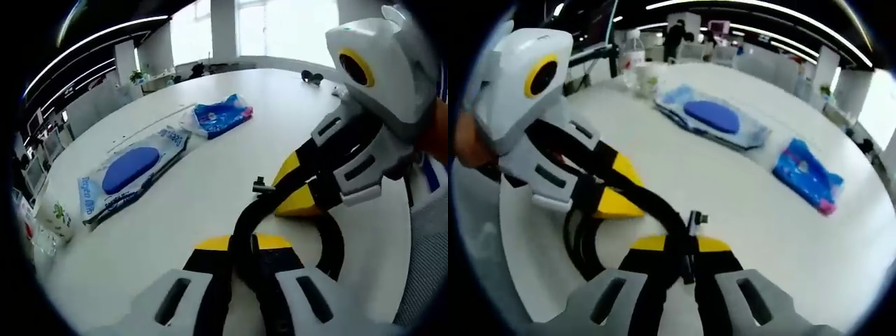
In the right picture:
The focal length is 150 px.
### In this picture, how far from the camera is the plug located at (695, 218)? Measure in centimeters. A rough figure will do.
Around 12 cm

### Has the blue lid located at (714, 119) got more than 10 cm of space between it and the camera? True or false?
True

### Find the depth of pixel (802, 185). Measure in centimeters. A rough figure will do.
Around 15 cm

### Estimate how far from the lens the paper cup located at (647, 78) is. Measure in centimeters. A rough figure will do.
Around 27 cm

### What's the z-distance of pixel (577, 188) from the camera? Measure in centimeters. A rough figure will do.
Around 9 cm

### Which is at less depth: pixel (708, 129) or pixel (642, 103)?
Pixel (708, 129)

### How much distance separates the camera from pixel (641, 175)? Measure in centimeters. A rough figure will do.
Around 17 cm

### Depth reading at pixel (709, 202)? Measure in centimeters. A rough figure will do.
Around 15 cm

